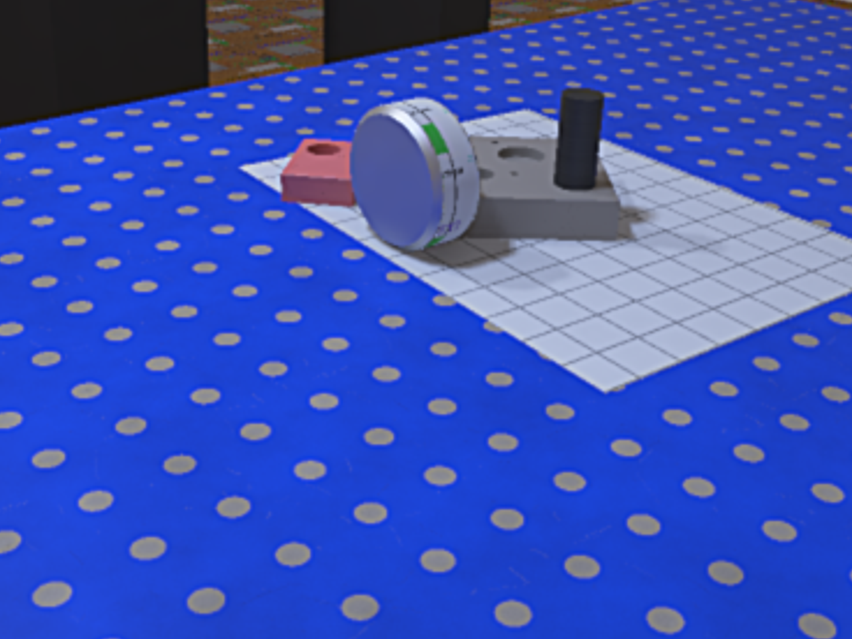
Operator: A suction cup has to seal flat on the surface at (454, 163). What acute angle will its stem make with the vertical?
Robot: 63°
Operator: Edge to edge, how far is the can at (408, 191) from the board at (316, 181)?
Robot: 2.4 centimeters
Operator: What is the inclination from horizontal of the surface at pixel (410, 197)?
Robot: 90°
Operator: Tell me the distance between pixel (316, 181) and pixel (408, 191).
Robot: 10.1 centimeters
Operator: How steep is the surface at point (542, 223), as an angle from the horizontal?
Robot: 90°
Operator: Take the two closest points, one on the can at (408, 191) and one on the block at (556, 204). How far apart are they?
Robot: 0.8 centimeters
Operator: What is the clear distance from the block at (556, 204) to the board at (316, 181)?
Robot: 5.2 centimeters
